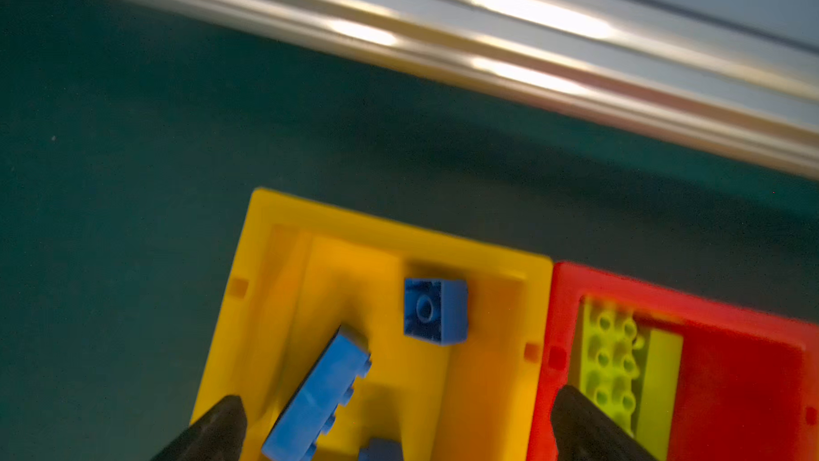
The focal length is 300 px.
Which sideways direction, as seen in the image, moves the gripper away from the yellow bin located at 324,264?
right
Looking at this photo, which direction (right or left) should the gripper shift to avoid the blue brick located at 306,419?
right
Starting at the blue brick located at 306,419 in the picture, would you move down or up to reach the yellow bin located at 324,264?
up
